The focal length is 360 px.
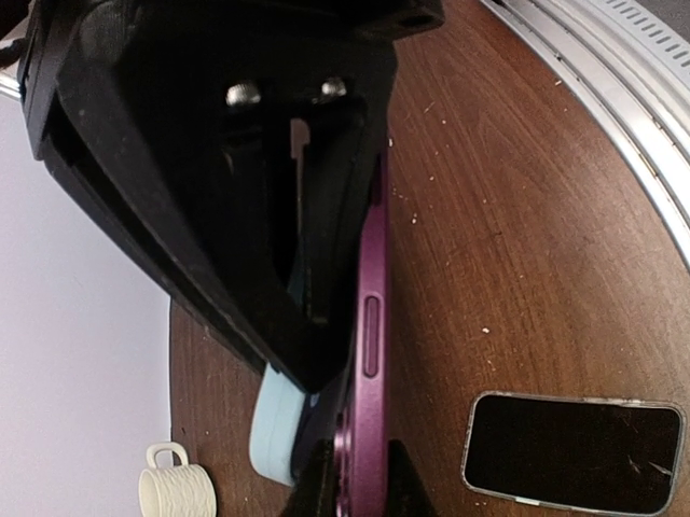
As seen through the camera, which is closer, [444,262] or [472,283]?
[472,283]

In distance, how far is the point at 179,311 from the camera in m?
0.604

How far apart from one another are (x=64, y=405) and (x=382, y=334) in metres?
0.625

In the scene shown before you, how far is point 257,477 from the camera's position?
367mm

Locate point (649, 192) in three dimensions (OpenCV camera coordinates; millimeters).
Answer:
(211, -55, 197)

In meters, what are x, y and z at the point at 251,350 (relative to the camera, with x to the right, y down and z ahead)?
(-0.025, 0.019, 0.083)

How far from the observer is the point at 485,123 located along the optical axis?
0.994 feet

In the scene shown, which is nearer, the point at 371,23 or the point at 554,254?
the point at 371,23

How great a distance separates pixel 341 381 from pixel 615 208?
23.9cm

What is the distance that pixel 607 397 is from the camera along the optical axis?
7.34 inches

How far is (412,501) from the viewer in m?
0.062

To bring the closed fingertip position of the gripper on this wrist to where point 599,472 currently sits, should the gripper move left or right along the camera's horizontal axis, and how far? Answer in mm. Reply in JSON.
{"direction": "right", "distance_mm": 153}

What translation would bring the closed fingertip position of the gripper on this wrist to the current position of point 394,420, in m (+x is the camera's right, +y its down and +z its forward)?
(0.032, 0.073, 0.191)

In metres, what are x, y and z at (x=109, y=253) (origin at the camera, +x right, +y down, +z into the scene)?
(-0.483, -0.031, 0.605)

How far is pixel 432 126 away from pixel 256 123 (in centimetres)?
33.1

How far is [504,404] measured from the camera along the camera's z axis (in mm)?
225

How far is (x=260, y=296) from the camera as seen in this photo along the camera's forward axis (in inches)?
2.48

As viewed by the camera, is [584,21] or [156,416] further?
[156,416]

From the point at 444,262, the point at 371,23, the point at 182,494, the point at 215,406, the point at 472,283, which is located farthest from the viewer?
the point at 215,406

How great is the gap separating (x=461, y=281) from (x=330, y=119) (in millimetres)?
230

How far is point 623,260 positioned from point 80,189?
279mm

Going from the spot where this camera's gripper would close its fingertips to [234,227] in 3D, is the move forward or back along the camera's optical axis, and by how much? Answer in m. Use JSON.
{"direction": "back", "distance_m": 0.040}

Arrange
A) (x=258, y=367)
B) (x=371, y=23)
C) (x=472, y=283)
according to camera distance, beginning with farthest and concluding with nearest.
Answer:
1. (x=472, y=283)
2. (x=258, y=367)
3. (x=371, y=23)

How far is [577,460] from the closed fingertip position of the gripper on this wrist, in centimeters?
18.0

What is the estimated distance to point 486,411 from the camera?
0.231 metres

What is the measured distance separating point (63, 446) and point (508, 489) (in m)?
0.608

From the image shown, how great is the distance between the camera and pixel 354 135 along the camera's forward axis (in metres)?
0.075
